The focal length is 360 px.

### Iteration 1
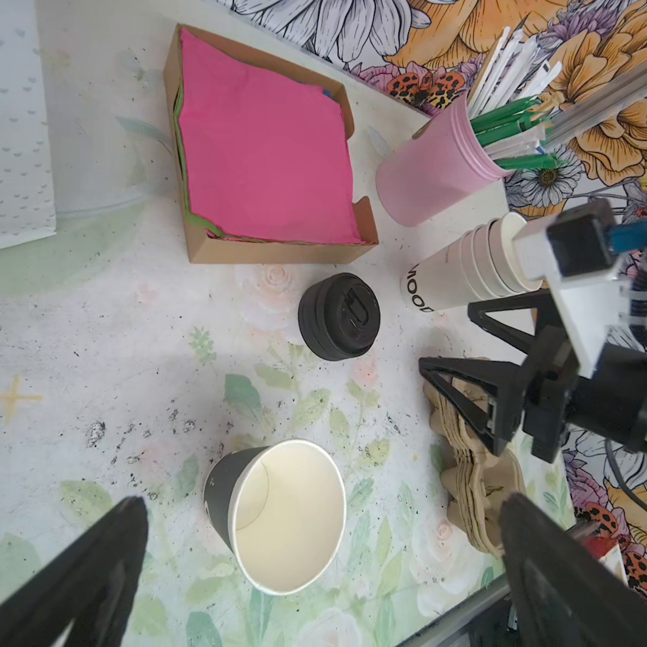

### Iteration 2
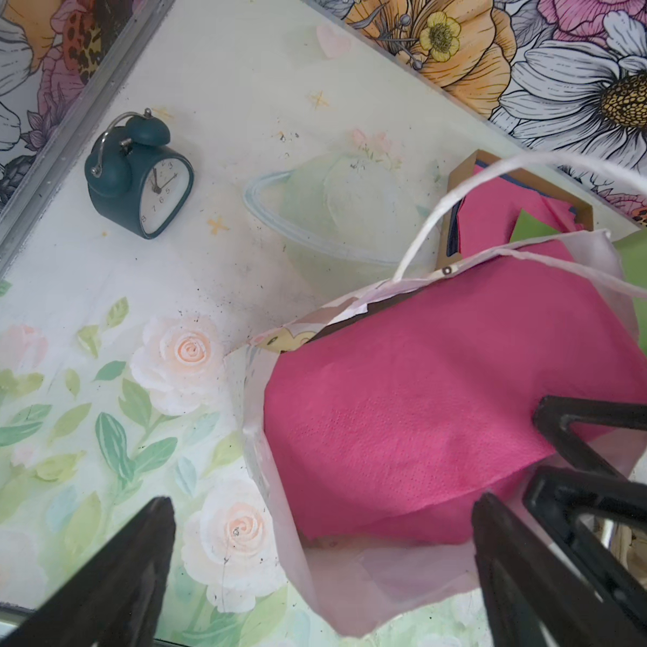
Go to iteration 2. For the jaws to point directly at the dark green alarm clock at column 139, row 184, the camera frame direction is up.
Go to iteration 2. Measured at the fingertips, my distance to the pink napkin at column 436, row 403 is 11.9 centimetres.
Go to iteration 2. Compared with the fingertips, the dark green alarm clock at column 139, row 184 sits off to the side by 15.9 centimetres to the left.
